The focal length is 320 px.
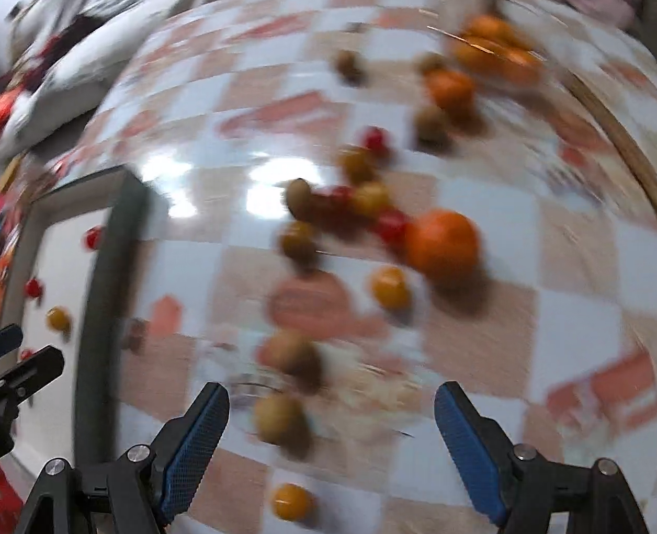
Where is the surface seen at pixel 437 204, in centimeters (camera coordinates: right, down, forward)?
(6.5, -3.9, 18.6)

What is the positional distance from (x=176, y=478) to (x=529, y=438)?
0.169 m

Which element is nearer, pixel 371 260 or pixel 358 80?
pixel 371 260

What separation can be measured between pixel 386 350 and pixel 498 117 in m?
0.188

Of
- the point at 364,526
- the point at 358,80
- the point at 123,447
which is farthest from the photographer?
the point at 358,80

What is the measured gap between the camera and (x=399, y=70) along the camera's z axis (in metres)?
0.232

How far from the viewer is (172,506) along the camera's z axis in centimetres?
5.6

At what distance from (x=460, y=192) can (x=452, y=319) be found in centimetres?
8.0

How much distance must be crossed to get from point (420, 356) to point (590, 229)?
0.144 m

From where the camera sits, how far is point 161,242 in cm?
22.5

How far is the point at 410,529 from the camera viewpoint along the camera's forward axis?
12.8cm

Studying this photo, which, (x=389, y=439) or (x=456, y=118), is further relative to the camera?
(x=456, y=118)

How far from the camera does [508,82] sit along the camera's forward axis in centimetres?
18.5

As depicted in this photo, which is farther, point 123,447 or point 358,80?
point 358,80

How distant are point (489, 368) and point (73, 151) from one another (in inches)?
20.94

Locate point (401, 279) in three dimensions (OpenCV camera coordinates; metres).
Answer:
(0.037, 0.006, 0.160)

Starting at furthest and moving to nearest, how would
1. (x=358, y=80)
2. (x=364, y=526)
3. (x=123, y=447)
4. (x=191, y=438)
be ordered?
(x=358, y=80)
(x=123, y=447)
(x=364, y=526)
(x=191, y=438)

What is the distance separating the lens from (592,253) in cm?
15.4

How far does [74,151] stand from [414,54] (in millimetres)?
439

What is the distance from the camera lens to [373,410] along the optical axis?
156 millimetres

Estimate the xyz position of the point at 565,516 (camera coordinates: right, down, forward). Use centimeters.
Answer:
(14.3, 14.2, 10.6)

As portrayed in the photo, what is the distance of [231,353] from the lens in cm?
18.4

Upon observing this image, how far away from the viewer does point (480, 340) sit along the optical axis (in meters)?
0.156
